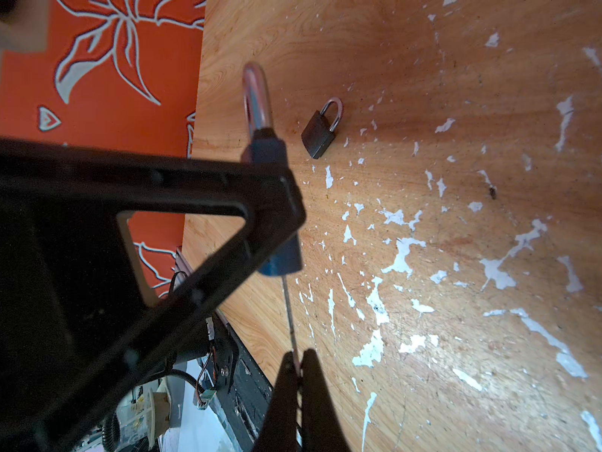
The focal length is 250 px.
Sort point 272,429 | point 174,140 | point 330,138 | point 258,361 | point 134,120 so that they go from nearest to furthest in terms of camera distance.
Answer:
point 272,429 → point 330,138 → point 258,361 → point 134,120 → point 174,140

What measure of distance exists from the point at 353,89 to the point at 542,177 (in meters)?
0.145

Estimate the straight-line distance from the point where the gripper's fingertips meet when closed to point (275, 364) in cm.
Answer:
22.4

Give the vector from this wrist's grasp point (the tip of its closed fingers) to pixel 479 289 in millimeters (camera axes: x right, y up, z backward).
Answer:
(99, 15, -44)

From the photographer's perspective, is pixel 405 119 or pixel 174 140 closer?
pixel 405 119

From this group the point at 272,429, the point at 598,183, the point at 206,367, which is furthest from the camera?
the point at 206,367

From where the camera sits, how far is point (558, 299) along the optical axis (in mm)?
116

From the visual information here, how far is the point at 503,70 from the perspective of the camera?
132mm

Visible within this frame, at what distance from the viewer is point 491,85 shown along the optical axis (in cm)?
13.7

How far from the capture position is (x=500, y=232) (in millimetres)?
133

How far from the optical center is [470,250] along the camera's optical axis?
0.143 metres

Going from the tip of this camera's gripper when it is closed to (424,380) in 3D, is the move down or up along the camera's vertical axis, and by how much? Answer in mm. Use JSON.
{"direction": "down", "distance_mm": 43}

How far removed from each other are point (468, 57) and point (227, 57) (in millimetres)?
415

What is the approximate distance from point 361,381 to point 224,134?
1.307 feet

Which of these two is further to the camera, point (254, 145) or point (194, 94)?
point (194, 94)

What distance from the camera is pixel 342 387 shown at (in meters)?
0.215

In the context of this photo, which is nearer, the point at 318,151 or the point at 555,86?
the point at 555,86

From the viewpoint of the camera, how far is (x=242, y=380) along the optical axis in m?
0.360

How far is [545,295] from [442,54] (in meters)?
0.140

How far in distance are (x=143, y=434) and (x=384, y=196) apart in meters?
0.962

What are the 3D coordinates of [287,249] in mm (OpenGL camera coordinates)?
(-4, -6, -67)

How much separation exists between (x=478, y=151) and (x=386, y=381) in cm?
15.3

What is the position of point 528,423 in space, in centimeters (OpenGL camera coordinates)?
(10.9, -8.8, -12.4)

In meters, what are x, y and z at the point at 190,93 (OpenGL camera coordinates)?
(-0.273, 0.307, -0.619)

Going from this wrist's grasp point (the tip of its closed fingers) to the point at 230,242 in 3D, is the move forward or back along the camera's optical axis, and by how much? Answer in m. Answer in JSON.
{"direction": "back", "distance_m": 0.037}

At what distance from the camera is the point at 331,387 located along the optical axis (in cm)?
22.5

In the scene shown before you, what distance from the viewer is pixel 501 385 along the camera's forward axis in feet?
0.432
